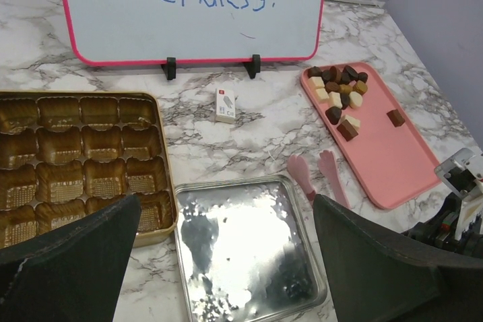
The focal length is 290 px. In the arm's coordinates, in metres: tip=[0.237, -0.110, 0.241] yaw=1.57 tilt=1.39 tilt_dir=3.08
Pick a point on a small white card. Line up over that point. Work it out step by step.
Small white card: at (225, 106)
Spot straight below the gripper: (167, 271)
Error right in the image ≈ 0.058 m
Error up in the image ≈ 0.245 m
Image right, in the arm's axes = (cos(yaw), sin(yaw)) = (cos(1.57), sin(1.57)) = (0.001, 1.000)
Image up, in the arm's axes = (-sin(yaw), cos(yaw)) = (-1.000, 0.001)
Move = error right · image right + error up · image up = 0.058 · (0.001, 1.000) + 0.245 · (-1.000, 0.001) = (-0.245, 0.058) m
Goal = tip + move = (0.237, -0.110) + (-0.245, 0.058) = (-0.008, -0.052) m
Distance to move = √((-0.245)² + 0.058²) = 0.252 m
Already lined up (within 0.02 m)? 0.252 ≥ 0.02, so no
